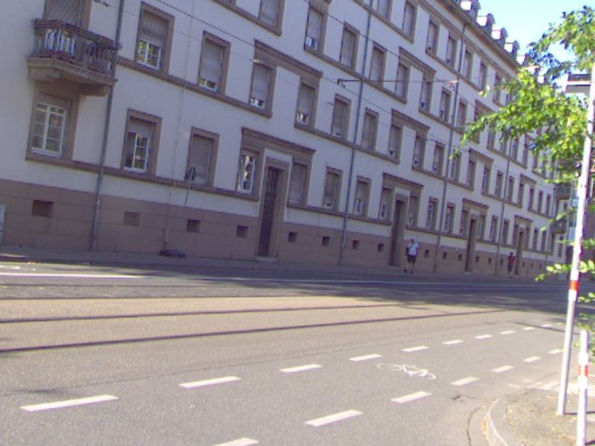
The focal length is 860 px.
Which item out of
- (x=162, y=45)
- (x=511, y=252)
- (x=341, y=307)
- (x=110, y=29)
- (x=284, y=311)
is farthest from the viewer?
(x=511, y=252)

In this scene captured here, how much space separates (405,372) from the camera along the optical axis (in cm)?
1115

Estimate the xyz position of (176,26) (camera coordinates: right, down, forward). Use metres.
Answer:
(-3.94, -6.14, 27.68)

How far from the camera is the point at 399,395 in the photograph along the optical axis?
949 cm

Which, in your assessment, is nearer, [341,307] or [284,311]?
[284,311]

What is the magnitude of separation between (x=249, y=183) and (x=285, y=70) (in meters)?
4.70

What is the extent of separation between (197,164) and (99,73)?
717cm

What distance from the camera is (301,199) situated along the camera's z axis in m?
37.3

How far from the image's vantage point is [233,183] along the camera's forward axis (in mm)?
31824

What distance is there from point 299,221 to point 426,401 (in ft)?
90.2

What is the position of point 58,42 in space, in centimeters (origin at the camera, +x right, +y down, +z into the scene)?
(-658, -480, 2325)

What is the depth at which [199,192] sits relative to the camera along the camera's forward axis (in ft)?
98.1

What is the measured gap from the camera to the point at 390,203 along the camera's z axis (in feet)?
152

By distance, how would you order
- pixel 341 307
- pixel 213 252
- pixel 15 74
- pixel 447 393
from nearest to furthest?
pixel 447 393 < pixel 341 307 < pixel 15 74 < pixel 213 252

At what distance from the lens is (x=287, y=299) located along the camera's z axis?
1898cm

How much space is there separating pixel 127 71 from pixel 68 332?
55.6 feet

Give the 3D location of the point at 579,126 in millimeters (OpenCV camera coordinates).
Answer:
(2786, -935, 8877)

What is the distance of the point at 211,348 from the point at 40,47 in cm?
1453

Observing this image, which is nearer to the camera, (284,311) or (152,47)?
(284,311)

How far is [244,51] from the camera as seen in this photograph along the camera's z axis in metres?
31.6

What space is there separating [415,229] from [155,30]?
85.3 ft

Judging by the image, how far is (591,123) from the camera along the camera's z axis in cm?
897
